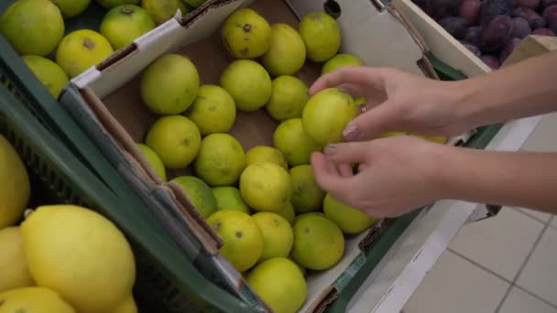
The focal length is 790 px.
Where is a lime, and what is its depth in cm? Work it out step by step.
Location: (238, 238)
Edges: (223, 210), (253, 264)
Apparent span = sqrt((253 - 223)**2 + (264 - 210)**2) = 62 px
Real span ~ 5.1 cm
Depth = focal length * real span / apparent span = 790 * 5.1 / 62 = 65.0 cm
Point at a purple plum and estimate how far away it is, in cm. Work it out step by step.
Location: (496, 34)
Edges: (484, 50), (507, 16)
Apparent span = sqrt((507 - 484)**2 + (50 - 16)**2) = 41 px
Real span ~ 4.9 cm
Depth = focal length * real span / apparent span = 790 * 4.9 / 41 = 94.4 cm
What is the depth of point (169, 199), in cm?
55.9
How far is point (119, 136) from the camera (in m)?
0.583
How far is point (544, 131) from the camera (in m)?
1.248
